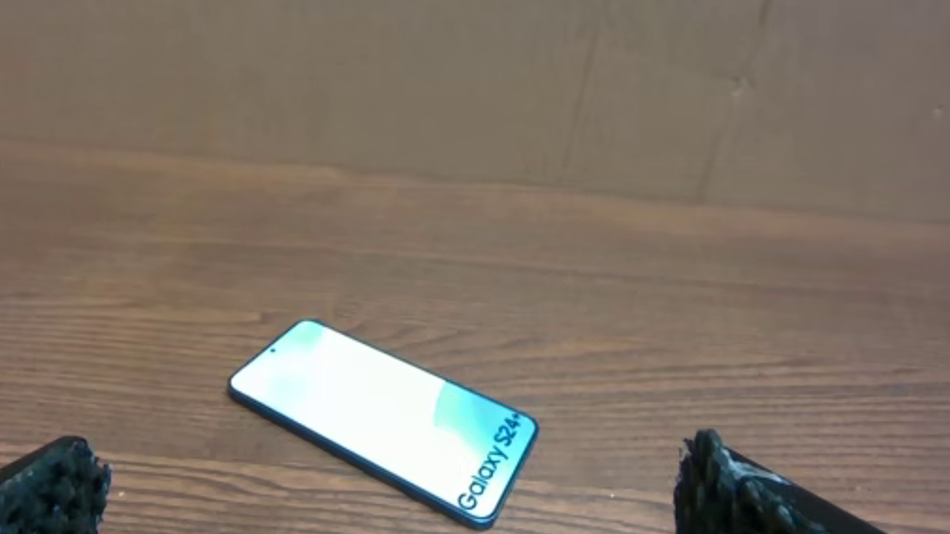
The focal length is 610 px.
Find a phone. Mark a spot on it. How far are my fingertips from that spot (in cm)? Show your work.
Where the fingertips would meet: pixel (392, 471), depth ≈ 9.5 cm
Phone: pixel (437, 439), depth ≈ 30.7 cm
Ahead = object depth − fingertip depth = 30.7 − 9.5 = 21.2 cm
Right of the fingertips ≈ 2.0 cm
Down from the fingertips ≈ 5.9 cm
Total distance = √(ahead² + right² + down²) = √(21.2² + 2.0² + 5.9²) = 22.1 cm
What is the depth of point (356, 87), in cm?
58.8
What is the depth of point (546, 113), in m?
0.594
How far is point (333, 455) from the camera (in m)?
0.305
